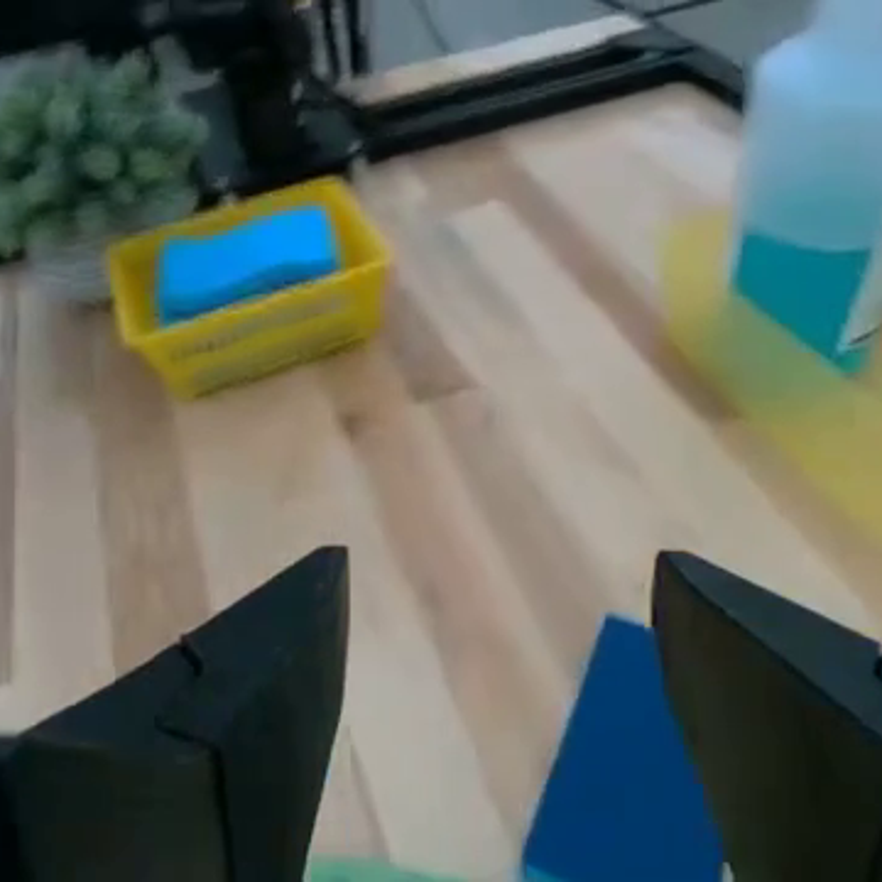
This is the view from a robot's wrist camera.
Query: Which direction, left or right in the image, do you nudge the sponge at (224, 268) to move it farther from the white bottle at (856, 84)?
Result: left
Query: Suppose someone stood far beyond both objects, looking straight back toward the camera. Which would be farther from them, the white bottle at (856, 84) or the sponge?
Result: the white bottle
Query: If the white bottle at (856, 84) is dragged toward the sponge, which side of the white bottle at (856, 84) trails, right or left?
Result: right
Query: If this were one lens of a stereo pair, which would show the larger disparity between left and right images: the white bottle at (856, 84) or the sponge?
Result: the white bottle
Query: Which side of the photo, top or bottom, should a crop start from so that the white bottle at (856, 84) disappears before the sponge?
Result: top
